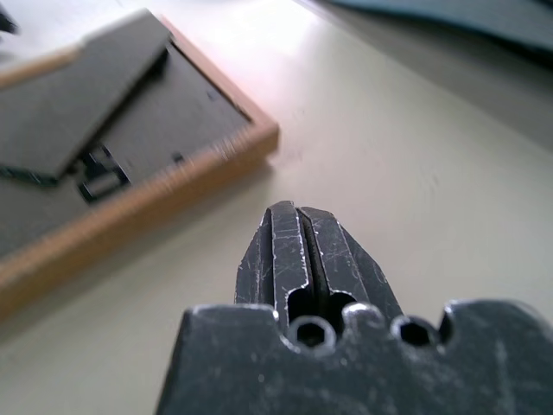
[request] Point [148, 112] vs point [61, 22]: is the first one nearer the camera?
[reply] Yes
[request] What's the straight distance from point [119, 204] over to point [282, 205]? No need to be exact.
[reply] The straight-line distance between point [119, 204] and point [282, 205] is 9 cm.
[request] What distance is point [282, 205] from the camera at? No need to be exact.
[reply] The estimated depth of point [282, 205] from the camera is 9 cm.
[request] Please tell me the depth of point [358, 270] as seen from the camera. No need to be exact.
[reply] The estimated depth of point [358, 270] from the camera is 7 cm.
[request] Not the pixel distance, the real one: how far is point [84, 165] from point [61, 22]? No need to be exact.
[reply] The real-world distance between point [84, 165] and point [61, 22] is approximately 19 cm.
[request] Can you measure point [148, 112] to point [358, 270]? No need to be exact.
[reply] The distance of point [148, 112] from point [358, 270] is about 16 cm.
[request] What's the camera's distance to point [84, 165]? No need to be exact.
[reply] The z-distance from the camera to point [84, 165] is 16 cm.
